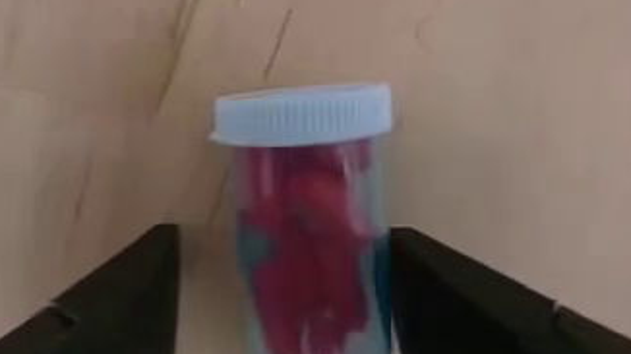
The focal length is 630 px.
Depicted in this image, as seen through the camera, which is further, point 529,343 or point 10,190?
point 10,190

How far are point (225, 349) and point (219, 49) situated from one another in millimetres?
51

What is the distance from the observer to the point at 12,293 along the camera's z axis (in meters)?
0.098

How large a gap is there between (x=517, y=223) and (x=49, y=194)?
0.263ft

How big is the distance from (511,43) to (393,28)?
2.1cm

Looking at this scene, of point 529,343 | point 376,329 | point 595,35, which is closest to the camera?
point 529,343

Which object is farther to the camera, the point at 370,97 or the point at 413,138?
the point at 413,138

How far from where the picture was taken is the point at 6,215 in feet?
0.315

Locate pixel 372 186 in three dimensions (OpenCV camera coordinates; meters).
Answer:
(0.008, 0.001, 0.091)

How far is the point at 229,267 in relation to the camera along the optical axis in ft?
0.345

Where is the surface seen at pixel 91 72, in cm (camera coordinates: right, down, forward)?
(-3.6, -1.7, 9.6)

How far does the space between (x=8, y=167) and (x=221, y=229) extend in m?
0.036

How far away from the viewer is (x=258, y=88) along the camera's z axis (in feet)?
0.335

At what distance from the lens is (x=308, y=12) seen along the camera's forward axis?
0.102m

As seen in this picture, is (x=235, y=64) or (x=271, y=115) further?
(x=235, y=64)

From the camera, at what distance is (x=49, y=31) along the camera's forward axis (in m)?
0.094

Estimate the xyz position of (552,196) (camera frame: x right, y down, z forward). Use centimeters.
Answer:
(4.1, 0.3, 11.6)

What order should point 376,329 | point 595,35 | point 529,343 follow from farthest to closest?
point 595,35
point 376,329
point 529,343

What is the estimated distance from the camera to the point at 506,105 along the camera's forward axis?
0.112 meters

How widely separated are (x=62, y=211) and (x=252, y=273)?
0.113ft

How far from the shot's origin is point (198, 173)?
102 millimetres

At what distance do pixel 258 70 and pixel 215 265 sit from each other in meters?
0.033

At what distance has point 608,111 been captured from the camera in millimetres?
116
